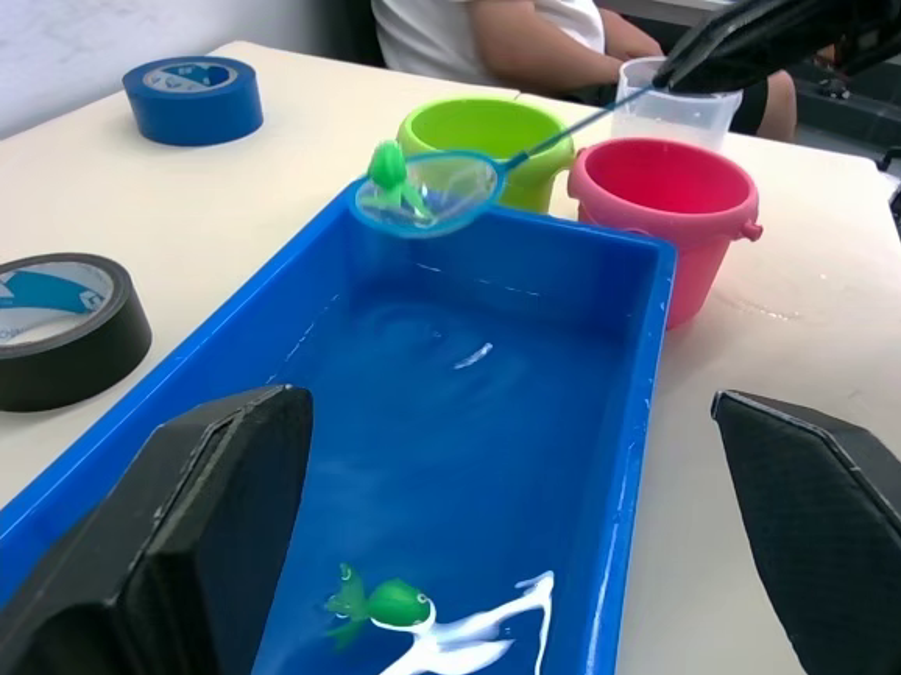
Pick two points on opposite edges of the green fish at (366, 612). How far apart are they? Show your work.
Actual span ≈ 3.2 cm
Endpoints: (328, 601), (411, 626)
Span in the image = √((411 - 328)² + (626 - 601)²) = 87 px
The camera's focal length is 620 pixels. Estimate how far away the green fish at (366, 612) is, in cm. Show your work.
Distance = focal length · actual span / span in the image = 620 · 3.2 / 87 = 22.8 cm
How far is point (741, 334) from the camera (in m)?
0.393
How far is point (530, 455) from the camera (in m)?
0.284
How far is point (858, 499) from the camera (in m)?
0.064
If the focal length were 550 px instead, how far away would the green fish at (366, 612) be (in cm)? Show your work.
Distance = focal length · actual span / span in the image = 550 · 3.2 / 87 = 20.2 cm
